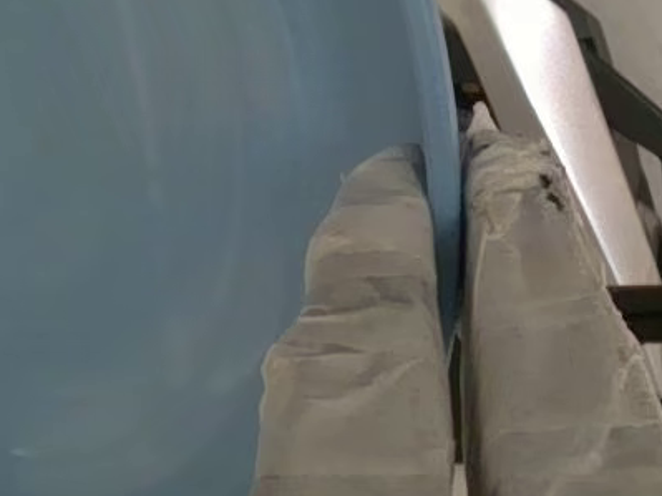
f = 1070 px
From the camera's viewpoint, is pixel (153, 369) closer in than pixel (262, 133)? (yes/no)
no
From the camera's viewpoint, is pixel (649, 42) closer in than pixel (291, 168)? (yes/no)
no
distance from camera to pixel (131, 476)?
19.9 centimeters
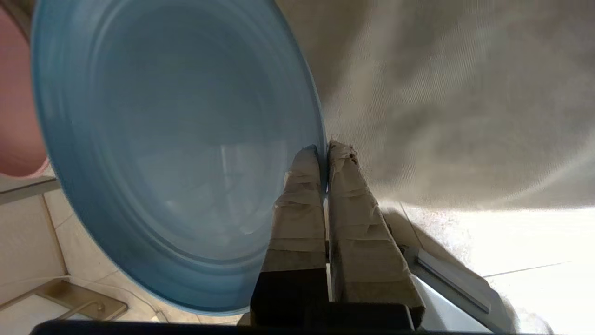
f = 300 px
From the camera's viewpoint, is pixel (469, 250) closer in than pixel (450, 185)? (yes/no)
no
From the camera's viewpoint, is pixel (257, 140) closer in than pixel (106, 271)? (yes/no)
yes
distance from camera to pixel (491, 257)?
60.5 centimeters
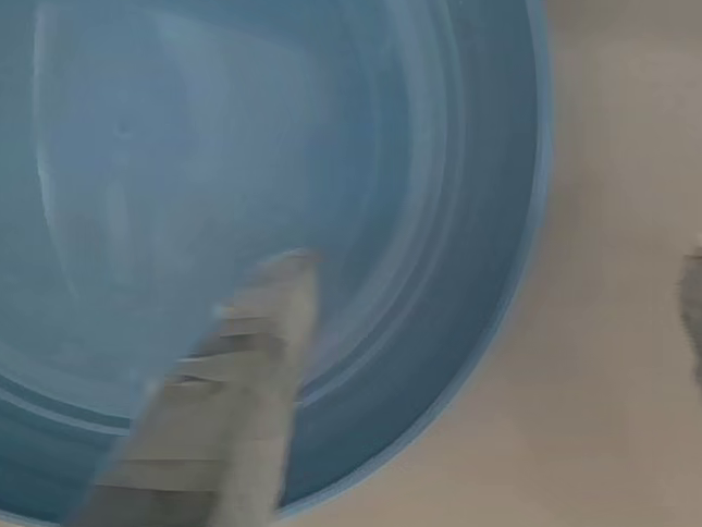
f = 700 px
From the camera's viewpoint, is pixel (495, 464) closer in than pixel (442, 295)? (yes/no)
no
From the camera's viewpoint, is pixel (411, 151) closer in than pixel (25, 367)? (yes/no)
yes
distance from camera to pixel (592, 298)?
17.9 centimeters
